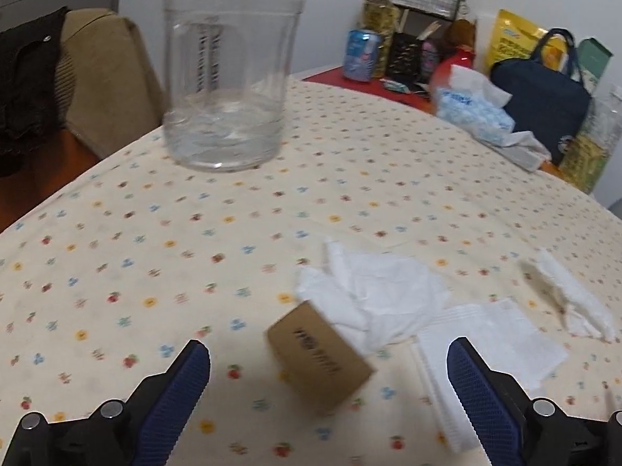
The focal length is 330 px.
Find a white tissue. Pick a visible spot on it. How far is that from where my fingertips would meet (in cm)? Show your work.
Where the fingertips would meet: at (325, 339), depth ≈ 13.1 cm
White tissue: at (378, 300), depth ≈ 18.0 cm
Ahead = object depth - fingertip depth = 18.0 - 13.1 = 4.9 cm
Right of the fingertips ≈ 2.9 cm
Down from the fingertips ≈ -0.9 cm
Distance = √(ahead² + right² + down²) = √(4.9² + 2.9² + (-0.9)²) = 5.8 cm
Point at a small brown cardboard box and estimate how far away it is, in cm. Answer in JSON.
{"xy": [325, 369], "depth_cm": 12.8}
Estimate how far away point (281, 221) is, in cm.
23.9
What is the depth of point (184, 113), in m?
0.244
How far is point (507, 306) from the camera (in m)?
0.215
